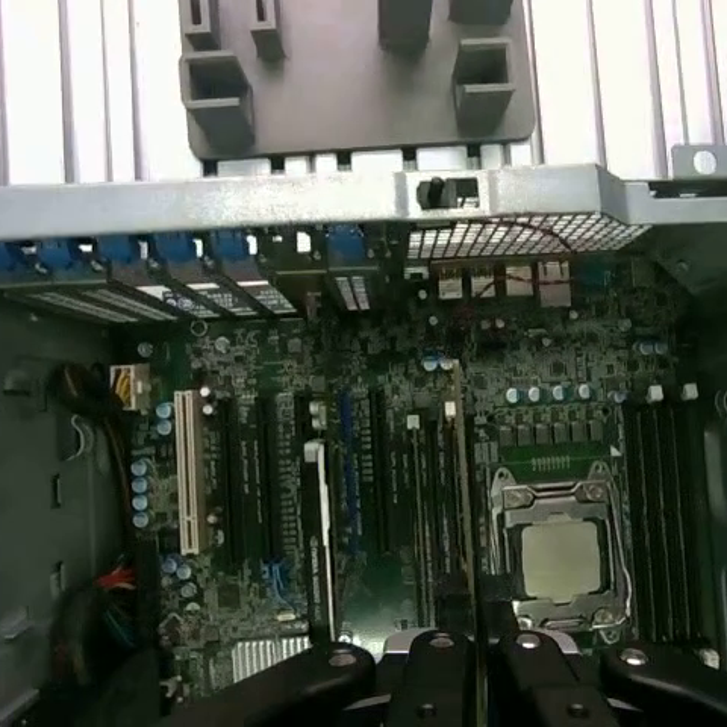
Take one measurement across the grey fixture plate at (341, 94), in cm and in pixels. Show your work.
True size ~ 20.2 cm
Edge pixels: (180, 80), (529, 73)
Size in pixels = sqrt((529 - 180)**2 + (80 - 73)**2) = 349 px
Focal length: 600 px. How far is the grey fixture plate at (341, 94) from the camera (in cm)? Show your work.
Depth = focal length * true size / size in pixels = 600 * 20.2 / 349 = 34.7 cm
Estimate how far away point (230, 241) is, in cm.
21.5
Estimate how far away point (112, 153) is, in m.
0.35
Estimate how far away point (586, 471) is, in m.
0.34
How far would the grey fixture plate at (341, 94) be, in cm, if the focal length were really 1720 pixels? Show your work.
Depth = focal length * true size / size in pixels = 1720 * 20.2 / 349 = 99.6 cm
